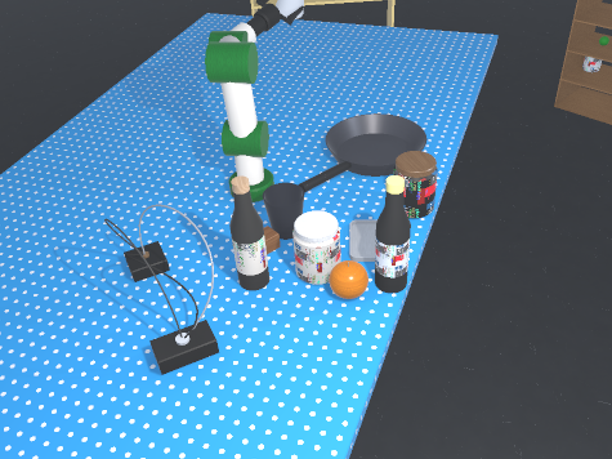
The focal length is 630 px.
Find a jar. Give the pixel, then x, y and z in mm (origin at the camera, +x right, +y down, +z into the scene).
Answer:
(316, 246), at (18, 31, 1128)

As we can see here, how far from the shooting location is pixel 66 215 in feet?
4.630

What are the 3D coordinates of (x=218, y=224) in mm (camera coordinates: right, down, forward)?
(-190, -10, 1354)

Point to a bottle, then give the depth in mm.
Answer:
[248,239], 1110 mm

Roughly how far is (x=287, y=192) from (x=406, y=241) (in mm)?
315

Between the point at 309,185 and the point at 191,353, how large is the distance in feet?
1.527

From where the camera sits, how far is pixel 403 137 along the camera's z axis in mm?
1577

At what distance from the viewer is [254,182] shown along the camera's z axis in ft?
4.598

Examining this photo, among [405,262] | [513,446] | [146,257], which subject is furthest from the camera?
[513,446]

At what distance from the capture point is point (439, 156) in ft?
4.971

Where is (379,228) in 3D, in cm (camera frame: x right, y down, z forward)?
(12.7, -0.1, 109.0)

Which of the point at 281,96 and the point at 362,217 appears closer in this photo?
the point at 362,217

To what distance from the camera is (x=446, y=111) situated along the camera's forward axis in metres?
1.683

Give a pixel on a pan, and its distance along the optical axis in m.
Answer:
(369, 146), 1.562 m

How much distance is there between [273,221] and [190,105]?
0.680 meters

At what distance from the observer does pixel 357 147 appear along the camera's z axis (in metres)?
1.560

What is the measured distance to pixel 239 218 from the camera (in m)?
1.096

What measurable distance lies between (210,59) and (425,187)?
0.493 meters

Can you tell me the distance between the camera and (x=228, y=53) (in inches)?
46.99

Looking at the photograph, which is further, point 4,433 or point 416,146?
point 416,146
